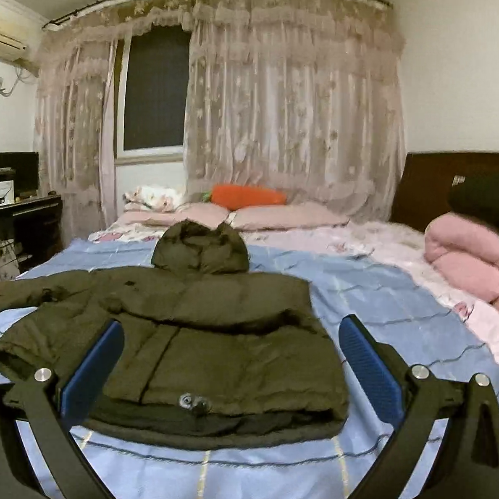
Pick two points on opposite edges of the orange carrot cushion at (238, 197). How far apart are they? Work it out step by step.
Real size ≈ 56.4 cm
Opposite edges: (201, 195), (286, 201)
Size in the image = √((286 - 201)² + (201 - 195)²) = 85 px
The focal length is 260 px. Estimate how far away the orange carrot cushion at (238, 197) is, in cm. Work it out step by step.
Depth = focal length × real size / size in the image = 260 × 56.4 / 85 = 172.5 cm
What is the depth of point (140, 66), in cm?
159.9
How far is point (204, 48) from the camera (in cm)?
143.6
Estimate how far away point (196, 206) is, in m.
1.562
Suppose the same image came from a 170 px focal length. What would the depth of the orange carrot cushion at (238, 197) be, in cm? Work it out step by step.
Depth = focal length × real size / size in the image = 170 × 56.4 / 85 = 112.8 cm
